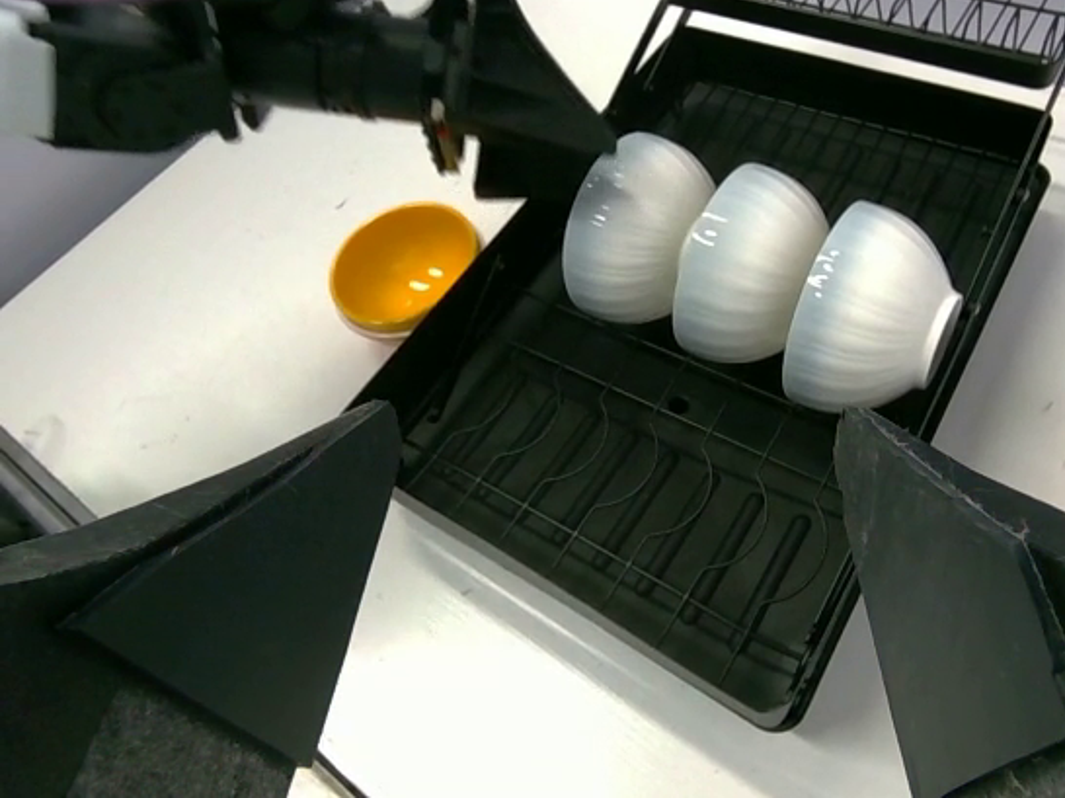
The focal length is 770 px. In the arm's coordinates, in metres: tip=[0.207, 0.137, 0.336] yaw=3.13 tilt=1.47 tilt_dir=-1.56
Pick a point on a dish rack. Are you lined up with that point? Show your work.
Dish rack: at (644, 506)
Spot straight below the gripper: (736, 682)
Gap right in the picture ≈ -0.049 m
Gap up in the picture ≈ 0.100 m
Picture right, in the arm's axes = (cos(yaw), sin(yaw)) = (cos(3.13), sin(3.13)) = (-1.000, 0.012)
Picture up, in the arm's axes = (-sin(yaw), cos(yaw)) = (-0.012, -1.000)
Move = gap right * picture right + gap up * picture up = -0.049 * (-1.000, 0.012) + 0.100 * (-0.012, -1.000) = (0.048, -0.101) m
Goal = tip + move = (0.207, 0.137) + (0.048, -0.101) = (0.255, 0.036) m
Distance to move = sqrt(0.048^2 + (-0.101)^2) = 0.112 m
Lined up (within 0.02 m)? 0.112 >= 0.02, so no
